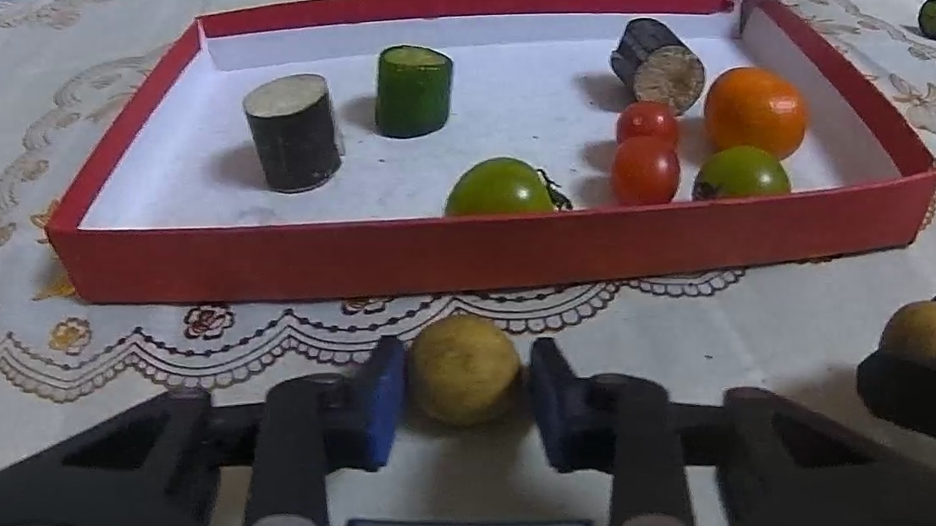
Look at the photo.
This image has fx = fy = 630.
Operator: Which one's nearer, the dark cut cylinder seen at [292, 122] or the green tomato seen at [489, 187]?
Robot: The green tomato
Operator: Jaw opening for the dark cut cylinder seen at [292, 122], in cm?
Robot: 3.1 centimeters
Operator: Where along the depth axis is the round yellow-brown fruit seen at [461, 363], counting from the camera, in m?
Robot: 0.148 meters
